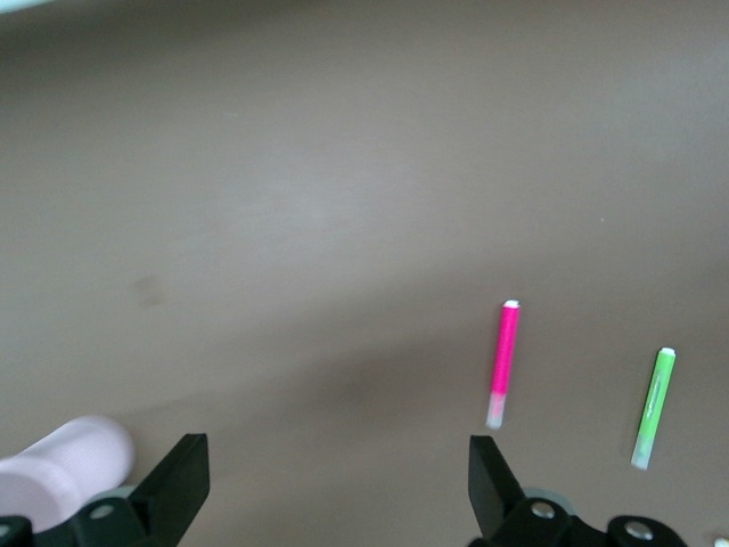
Please estimate the fingertips' distance from the pink marker at (509, 312). In cm, please. Answer: 32.2 cm
